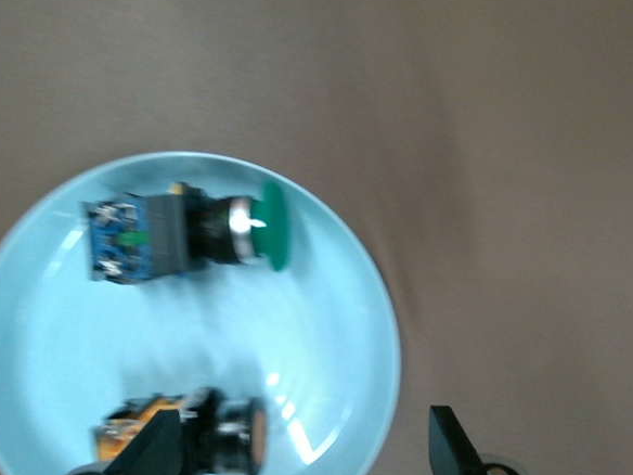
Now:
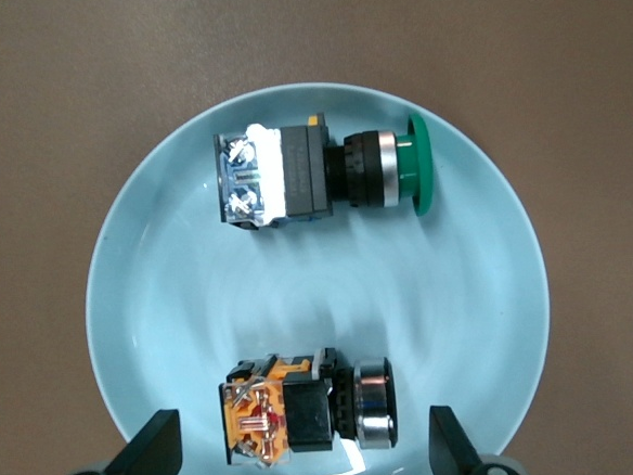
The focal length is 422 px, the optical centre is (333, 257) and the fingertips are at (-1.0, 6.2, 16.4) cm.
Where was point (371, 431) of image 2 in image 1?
[231, 466]
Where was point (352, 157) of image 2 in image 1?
[210, 223]
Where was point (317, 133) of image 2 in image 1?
[179, 202]
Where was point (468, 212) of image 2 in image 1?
[332, 263]
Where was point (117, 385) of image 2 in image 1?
[6, 430]
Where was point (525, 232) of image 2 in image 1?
[376, 284]
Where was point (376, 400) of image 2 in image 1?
[239, 437]
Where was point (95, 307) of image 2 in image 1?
out of view
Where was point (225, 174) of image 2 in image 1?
[96, 237]
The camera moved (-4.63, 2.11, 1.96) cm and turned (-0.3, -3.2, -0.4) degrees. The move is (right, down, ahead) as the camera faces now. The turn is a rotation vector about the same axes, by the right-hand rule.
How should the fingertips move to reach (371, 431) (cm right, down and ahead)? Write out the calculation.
Same point in image 1: (231, 466)
Lens distortion: small
Corrected for the turn = (231, 466) rotated by (0.3, 3.2, 0.4) degrees = (254, 460)
Shift in x = 254 - 371 = -117 px
Pixels from centre = 254 - 333 = -79 px
Depth = (focal length × move right - pixels from centre × move ahead) / shift = (422 × (-4.63) - (-79) × 1.96) / (-117) = (-1953.86 - (-154.84)) / (-117) = -1799.02 / (-117) = 15.4 cm
Right of the camera = (x - centre x) × depth / focal length = (371 - 333) × 15.4 / 422 = 1.4 cm
Down from the camera = (y - centre y) × depth / focal length = (431 - 257) × 15.4 / 422 = 6.3 cm
From the fingertips = (right, down, depth) - fingertips = (1.4, 6.3, 15.4) - (-1.0, 6.2, 16.4) = (2.4, 0.1, -1.0) cm
Would the fingertips close on that exact spot? maybe
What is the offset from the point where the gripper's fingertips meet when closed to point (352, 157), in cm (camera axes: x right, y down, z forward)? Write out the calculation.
Same point in image 1: (210, 223)
Lens distortion: small
Corrected for the turn = (210, 223) rotated by (0.3, 3.2, 0.4) degrees = (235, 221)
Shift in x = 235 - 352 = -117 px
Pixels from centre = 235 - 333 = -98 px
Depth = (focal length × move right - pixels from centre × move ahead) / shift = (422 × (-4.63) - (-98) × 1.96) / (-117) = (-1953.86 - (-192.08)) / (-117) = -1761.78 / (-117) = 15.1 cm
Right of the camera = (x - centre x) × depth / focal length = (352 - 333) × 15.1 / 422 = 0.7 cm
Down from the camera = (y - centre y) × depth / focal length = (157 - 257) × 15.1 / 422 = -3.6 cm
From the fingertips = (right, down, depth) - fingertips = (0.7, -3.6, 15.1) - (-1.0, 6.2, 16.4) = (1.7, -9.8, -1.3) cm
Would the fingertips close on that exact spot? no
